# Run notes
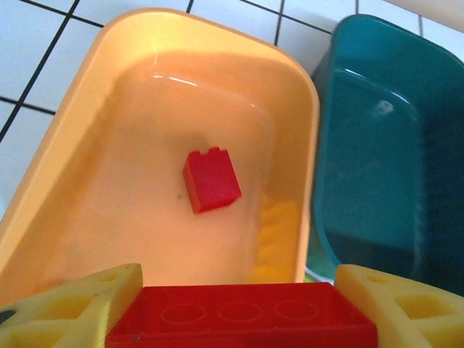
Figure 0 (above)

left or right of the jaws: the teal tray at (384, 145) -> I'd say right.
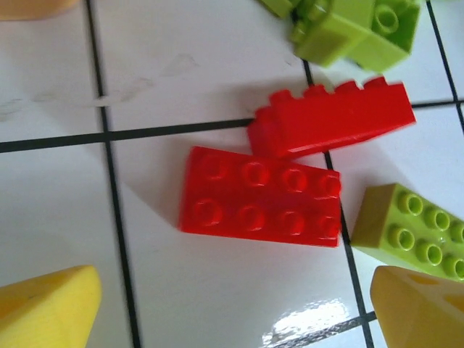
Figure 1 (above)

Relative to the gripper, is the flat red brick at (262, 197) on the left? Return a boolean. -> false
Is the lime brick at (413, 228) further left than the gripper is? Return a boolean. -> false
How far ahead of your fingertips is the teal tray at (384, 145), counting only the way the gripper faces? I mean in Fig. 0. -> Something like 216mm.
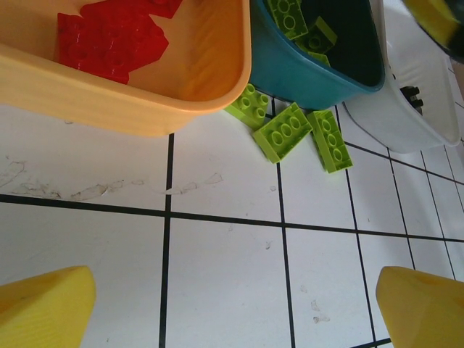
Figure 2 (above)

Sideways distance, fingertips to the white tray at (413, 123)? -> Estimate: 195mm right.
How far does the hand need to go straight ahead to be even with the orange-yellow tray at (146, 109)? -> That'd be 67mm.
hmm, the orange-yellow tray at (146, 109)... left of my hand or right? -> Left, I think.
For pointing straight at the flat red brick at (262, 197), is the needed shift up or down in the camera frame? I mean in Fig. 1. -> Looks like up.
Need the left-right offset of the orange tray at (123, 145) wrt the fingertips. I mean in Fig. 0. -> I'd say 89mm left.
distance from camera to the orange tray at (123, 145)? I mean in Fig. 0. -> Estimated at 232mm.
